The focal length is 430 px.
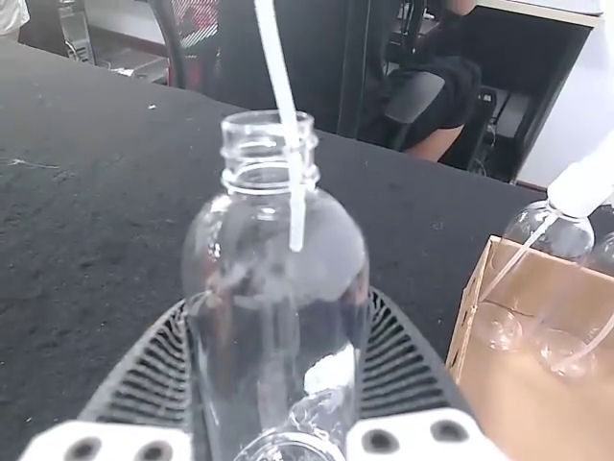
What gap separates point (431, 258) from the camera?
1.149 feet

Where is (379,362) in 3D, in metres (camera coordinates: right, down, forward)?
(0.021, 0.038, 0.120)

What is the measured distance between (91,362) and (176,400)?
164 mm

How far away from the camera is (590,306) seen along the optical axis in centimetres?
27.2

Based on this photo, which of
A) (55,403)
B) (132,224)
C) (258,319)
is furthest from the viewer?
(132,224)

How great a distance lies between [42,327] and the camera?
263 millimetres

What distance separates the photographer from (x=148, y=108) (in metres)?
0.49

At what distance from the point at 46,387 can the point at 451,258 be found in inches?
11.36

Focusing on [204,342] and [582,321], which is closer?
[204,342]

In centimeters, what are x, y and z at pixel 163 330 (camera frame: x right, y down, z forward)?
(-4.1, 3.2, 13.0)

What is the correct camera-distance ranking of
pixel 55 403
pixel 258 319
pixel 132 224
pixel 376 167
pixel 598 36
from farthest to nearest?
pixel 598 36 > pixel 376 167 > pixel 132 224 > pixel 55 403 > pixel 258 319

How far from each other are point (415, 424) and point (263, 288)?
5.2cm

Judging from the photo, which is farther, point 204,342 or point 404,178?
point 404,178

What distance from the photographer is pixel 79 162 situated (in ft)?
1.31

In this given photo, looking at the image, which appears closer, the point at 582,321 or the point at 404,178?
the point at 582,321

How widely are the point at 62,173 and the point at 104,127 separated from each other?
0.282 feet

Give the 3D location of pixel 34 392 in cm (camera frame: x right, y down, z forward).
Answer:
(-14.1, 8.8, 23.0)

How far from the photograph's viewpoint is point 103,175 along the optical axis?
0.39m

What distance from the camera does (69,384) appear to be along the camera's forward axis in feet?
0.78

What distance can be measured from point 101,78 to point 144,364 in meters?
0.52

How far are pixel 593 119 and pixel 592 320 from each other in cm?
146.4

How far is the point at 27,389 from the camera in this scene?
230mm

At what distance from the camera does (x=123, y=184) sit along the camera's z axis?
380mm
